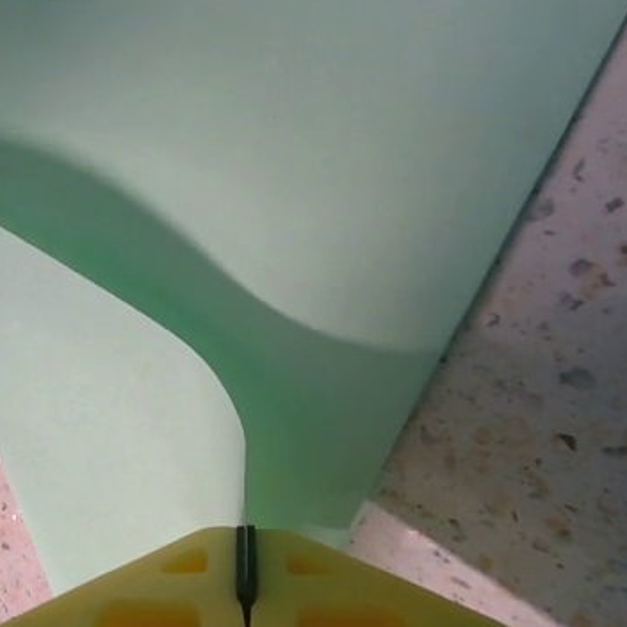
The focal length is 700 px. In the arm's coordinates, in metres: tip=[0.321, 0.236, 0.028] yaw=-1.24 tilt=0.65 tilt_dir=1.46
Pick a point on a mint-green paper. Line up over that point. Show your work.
Mint-green paper: at (243, 122)
Spot straight below the gripper: (314, 514)
Offset right in the picture ≈ -0.012 m
Offset up in the picture ≈ 0.059 m
Picture right, in the arm's axes = (cos(yaw), sin(yaw)) = (cos(-1.24), sin(-1.24)) = (0.325, -0.946)
Picture up, in the arm's axes = (-sin(yaw), cos(yaw)) = (0.946, 0.325)
Move = offset right × picture right + offset up × picture up = -0.012 × (0.325, -0.946) + 0.059 × (0.946, 0.325) = (0.052, 0.031) m
New position = tip + move = (0.321, 0.236) + (0.052, 0.031) = (0.373, 0.267) m
Length of the move = √(0.052² + 0.031²) = 0.061 m
Lined up before the move (within 0.02 m)? 0.061 ≥ 0.02, so no
